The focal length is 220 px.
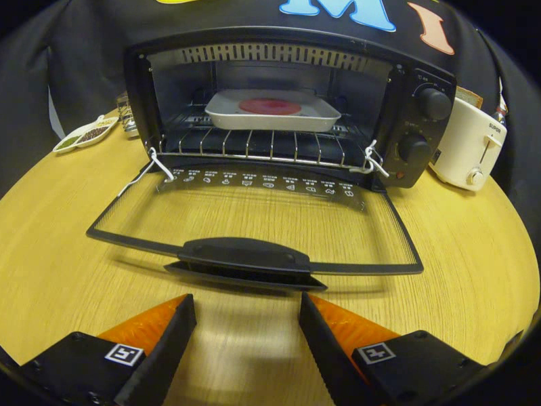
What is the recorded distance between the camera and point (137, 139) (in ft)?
1.07

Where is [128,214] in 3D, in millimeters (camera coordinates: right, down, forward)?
(-150, 12, 201)

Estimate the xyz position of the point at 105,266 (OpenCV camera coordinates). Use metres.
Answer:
(-0.149, 0.064, 0.153)

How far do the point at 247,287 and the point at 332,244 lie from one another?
3.44 inches

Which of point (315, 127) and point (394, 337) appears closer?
point (394, 337)

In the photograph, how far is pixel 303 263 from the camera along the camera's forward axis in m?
0.13

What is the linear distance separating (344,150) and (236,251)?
18.6 centimetres

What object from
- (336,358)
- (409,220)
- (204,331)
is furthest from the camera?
(409,220)

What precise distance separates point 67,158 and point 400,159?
1.859ft

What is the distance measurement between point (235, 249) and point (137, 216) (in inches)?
5.34

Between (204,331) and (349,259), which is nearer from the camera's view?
(204,331)

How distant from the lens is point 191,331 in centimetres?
11.8

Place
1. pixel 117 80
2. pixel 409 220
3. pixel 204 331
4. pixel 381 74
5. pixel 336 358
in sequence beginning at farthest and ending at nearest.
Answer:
pixel 117 80
pixel 409 220
pixel 381 74
pixel 204 331
pixel 336 358

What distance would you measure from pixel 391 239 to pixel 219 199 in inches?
7.23

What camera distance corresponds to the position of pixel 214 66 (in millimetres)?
296

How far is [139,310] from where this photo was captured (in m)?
0.13

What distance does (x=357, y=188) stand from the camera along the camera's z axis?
24.8 cm

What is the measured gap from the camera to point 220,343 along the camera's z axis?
0.12m

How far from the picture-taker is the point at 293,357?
114 millimetres

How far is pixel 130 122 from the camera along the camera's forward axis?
0.31 m

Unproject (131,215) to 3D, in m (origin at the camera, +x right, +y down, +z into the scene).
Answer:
(-0.146, 0.014, 0.200)

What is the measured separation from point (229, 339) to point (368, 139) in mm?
252

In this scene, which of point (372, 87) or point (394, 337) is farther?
point (372, 87)
